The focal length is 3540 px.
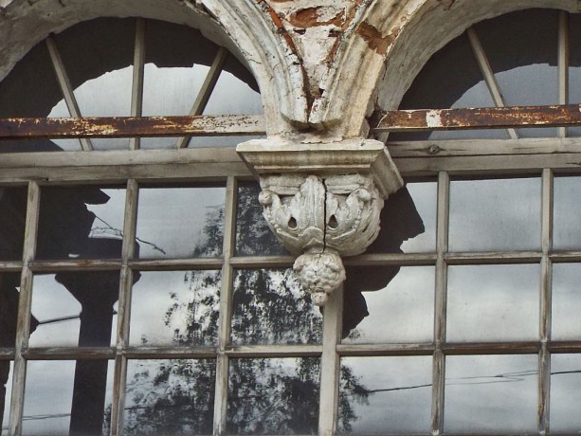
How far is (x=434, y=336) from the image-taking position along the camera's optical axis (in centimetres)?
1314

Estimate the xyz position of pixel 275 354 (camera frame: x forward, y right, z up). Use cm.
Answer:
(1326, -6, -51)

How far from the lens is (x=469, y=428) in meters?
12.9

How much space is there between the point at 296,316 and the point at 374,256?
376 mm

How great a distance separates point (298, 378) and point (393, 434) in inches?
18.4

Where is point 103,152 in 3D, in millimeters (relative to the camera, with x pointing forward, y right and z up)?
(14063, -742, 262)

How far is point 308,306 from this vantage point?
13.4 m

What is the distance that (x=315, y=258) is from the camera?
1297 cm

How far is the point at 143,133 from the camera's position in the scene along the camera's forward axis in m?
13.4

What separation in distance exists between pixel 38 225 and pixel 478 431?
2.10m

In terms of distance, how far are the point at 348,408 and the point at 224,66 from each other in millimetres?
1700

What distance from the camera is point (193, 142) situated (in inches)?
551

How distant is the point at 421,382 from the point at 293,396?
49cm

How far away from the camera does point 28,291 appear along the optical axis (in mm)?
13699

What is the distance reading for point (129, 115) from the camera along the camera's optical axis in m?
14.0

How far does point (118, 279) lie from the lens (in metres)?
13.7

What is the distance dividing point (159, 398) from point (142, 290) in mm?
514

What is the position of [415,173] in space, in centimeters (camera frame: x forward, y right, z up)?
(1364, 48, 17)
